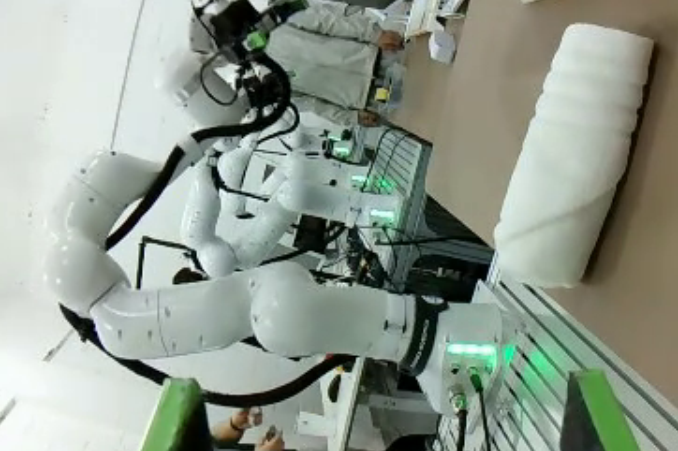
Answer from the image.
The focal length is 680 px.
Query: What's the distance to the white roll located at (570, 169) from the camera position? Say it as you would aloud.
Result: Fifty-one centimetres.
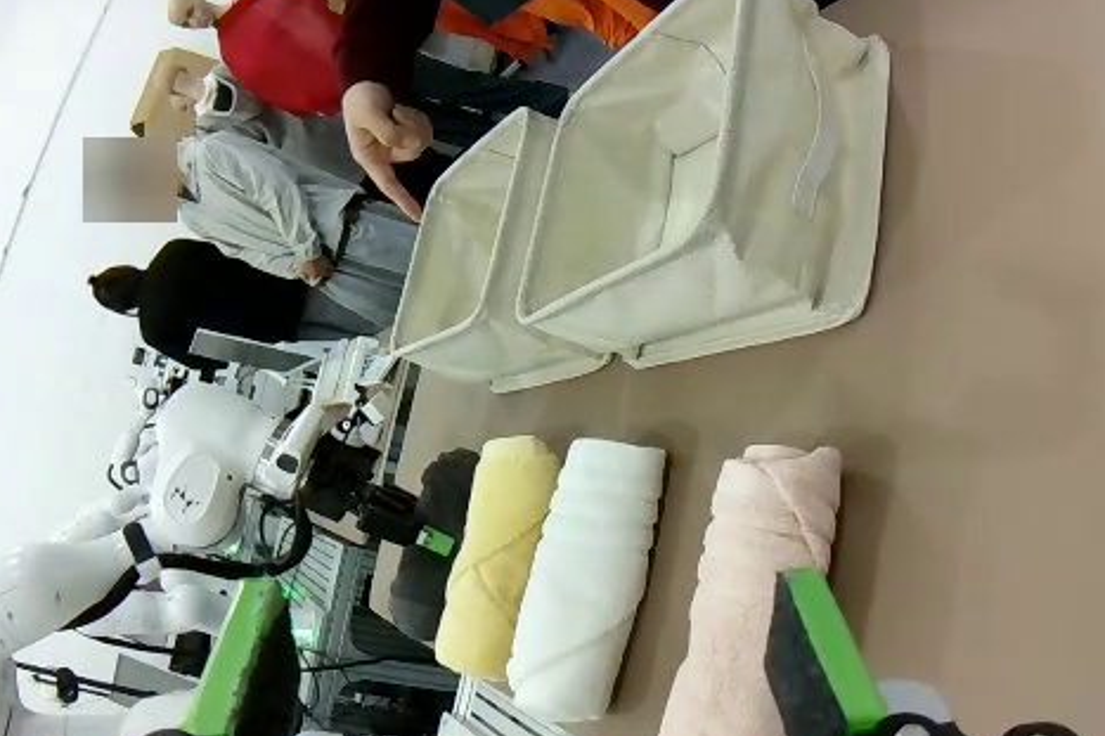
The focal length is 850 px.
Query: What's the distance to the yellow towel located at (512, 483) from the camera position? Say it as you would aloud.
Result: Seventy-seven centimetres.
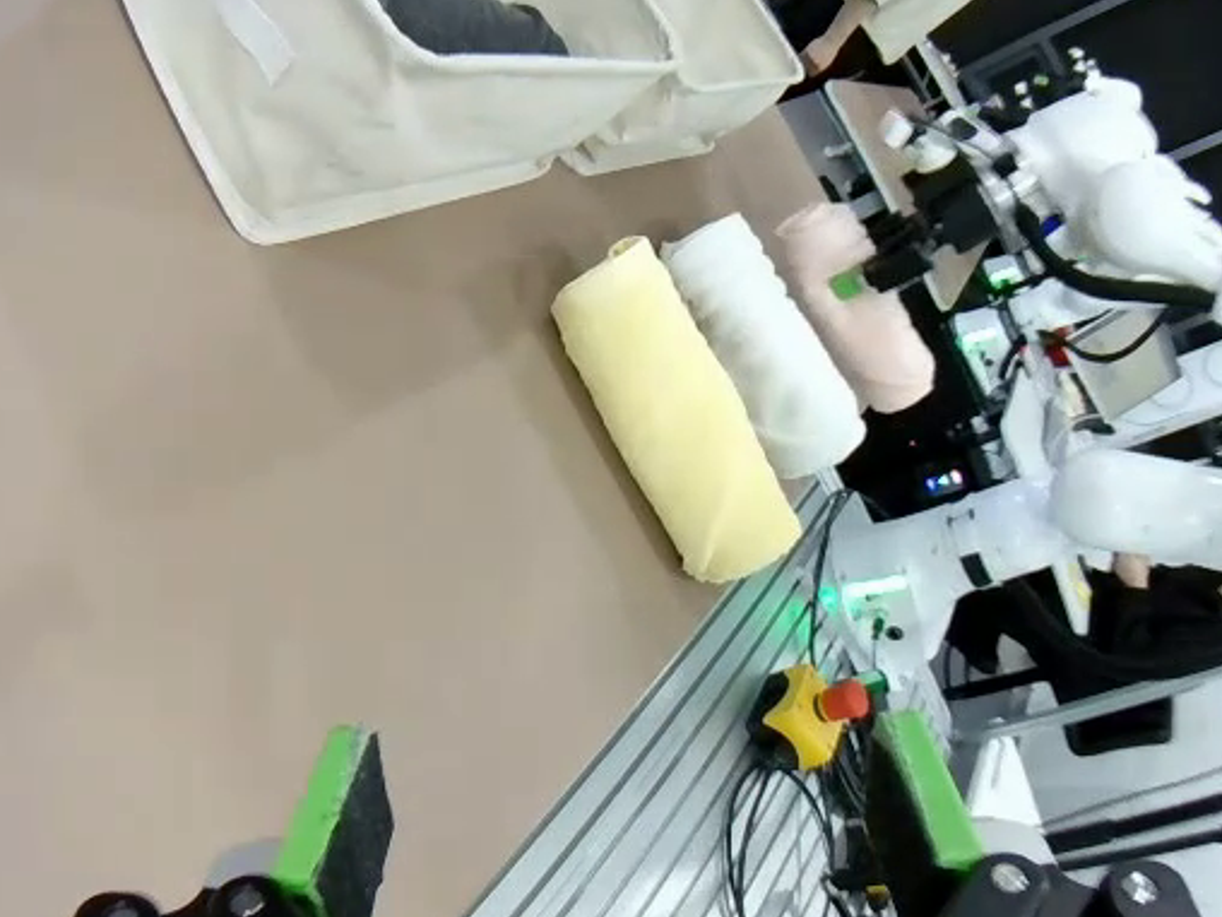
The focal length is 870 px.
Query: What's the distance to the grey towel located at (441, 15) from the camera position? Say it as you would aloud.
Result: Forty-three centimetres.
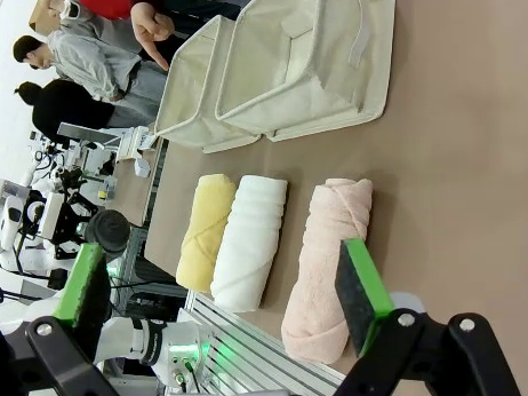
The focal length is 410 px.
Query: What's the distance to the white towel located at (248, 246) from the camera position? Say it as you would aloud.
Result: Sixty centimetres.
